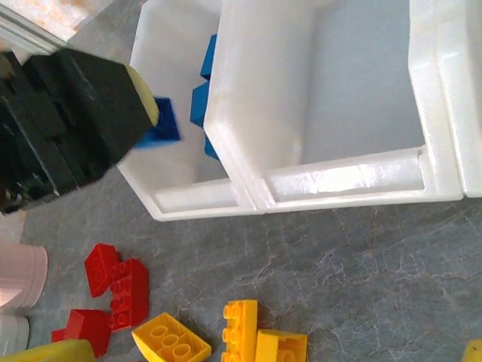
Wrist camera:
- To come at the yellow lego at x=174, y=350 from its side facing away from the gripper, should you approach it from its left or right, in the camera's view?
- left
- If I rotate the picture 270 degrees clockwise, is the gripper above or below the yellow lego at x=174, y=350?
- above
